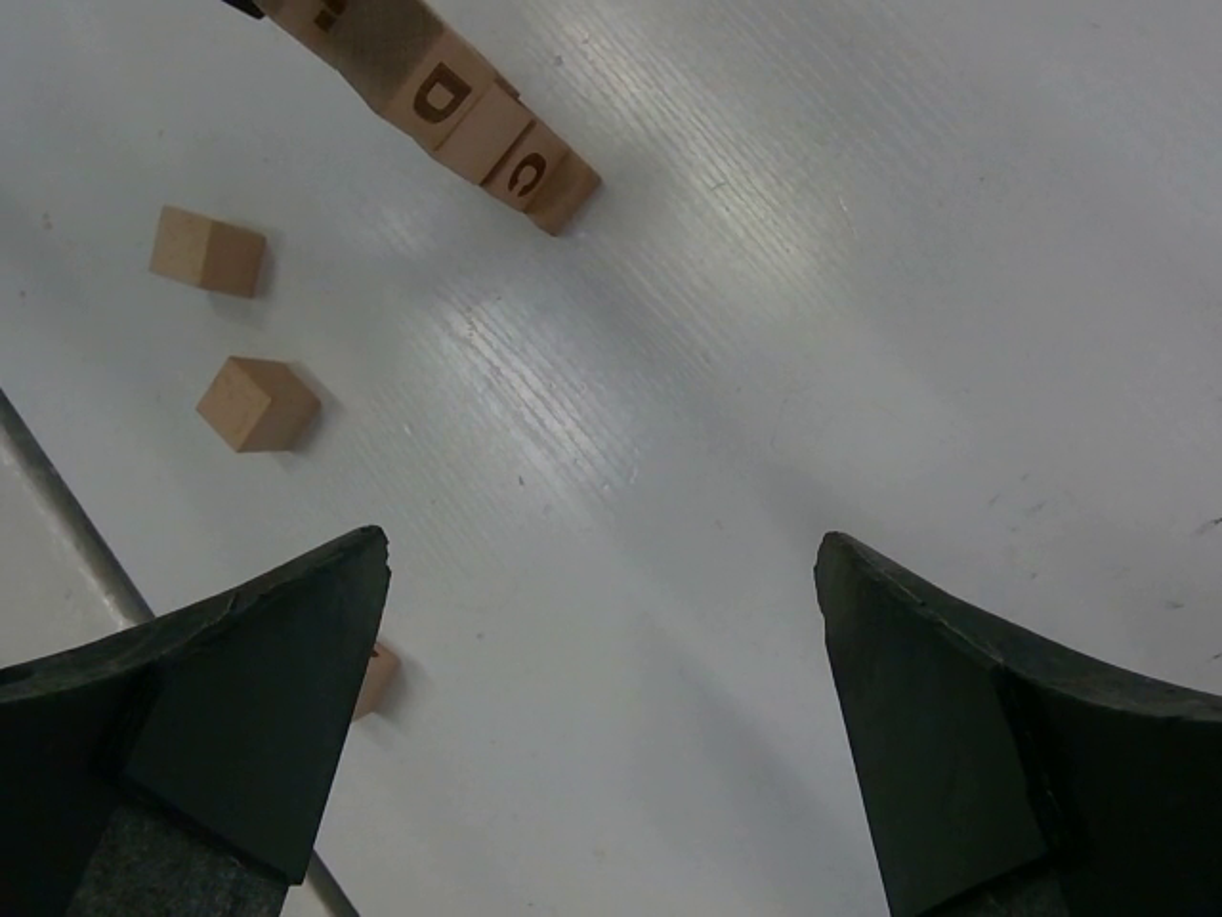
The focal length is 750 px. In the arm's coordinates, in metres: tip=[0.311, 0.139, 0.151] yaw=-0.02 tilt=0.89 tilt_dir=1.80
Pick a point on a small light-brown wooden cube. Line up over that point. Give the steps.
Small light-brown wooden cube: at (575, 182)
Where the gripper would land: (723, 497)
Offset right in the image: about -0.054 m
Offset up in the image: about 0.119 m
Image right, in the arm's axes = (cos(yaw), sin(yaw)) = (cos(-0.02), sin(-0.02)) = (1.000, -0.020)
Image up, in the arm's axes = (-sin(yaw), cos(yaw)) = (0.020, 1.000)
Move = offset right * image right + offset up * image up = -0.054 * (1.000, -0.020) + 0.119 * (0.020, 1.000) = (-0.052, 0.120) m
Target = tip + move = (0.311, 0.139) + (-0.052, 0.120) = (0.259, 0.259) m
Length of the move = sqrt((-0.052)^2 + 0.120^2) = 0.131 m
Lined up already (within 0.02 m)? 0.131 >= 0.02, so no
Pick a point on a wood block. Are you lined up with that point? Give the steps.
Wood block: at (256, 402)
Where the gripper would land: (723, 497)
Offset right in the image: about -0.189 m
Offset up in the image: about 0.036 m
Image right, in the arm's axes = (cos(yaw), sin(yaw)) = (cos(-0.02), sin(-0.02)) = (1.000, -0.020)
Image up, in the arm's axes = (-sin(yaw), cos(yaw)) = (0.020, 1.000)
Move = offset right * image right + offset up * image up = -0.189 * (1.000, -0.020) + 0.036 * (0.020, 1.000) = (-0.188, 0.040) m
Target = tip + move = (0.311, 0.139) + (-0.188, 0.040) = (0.123, 0.179) m
Length of the move = sqrt((-0.188)^2 + 0.040^2) = 0.192 m
Lined up (within 0.02 m)? 0.192 >= 0.02, so no
